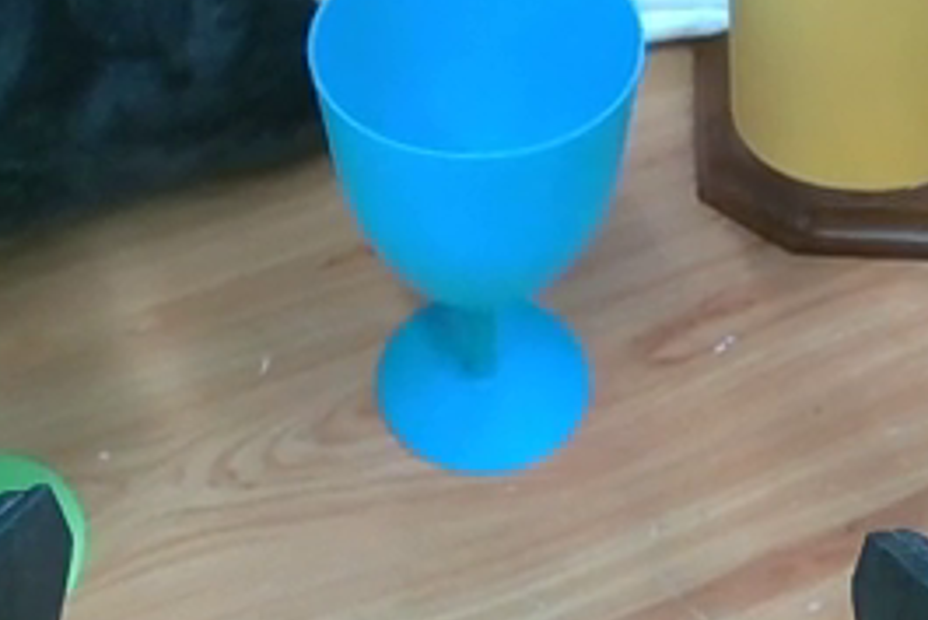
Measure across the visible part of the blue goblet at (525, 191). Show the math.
Physical size ~ 6.9 cm
Endpoints: (361, 224), (618, 173)
Size in the image = sqrt((618 - 361)**2 + (224 - 173)**2) = 262 px
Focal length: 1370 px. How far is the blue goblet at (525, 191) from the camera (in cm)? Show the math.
Distance = focal length * physical size / size in the image = 1370 * 6.9 / 262 = 36.1 cm
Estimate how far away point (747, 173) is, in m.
0.52
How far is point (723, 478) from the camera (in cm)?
46.5
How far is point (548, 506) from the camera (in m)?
0.46
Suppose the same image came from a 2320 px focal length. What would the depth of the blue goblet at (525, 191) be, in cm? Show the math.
Distance = focal length * physical size / size in the image = 2320 * 6.9 / 262 = 61.1 cm
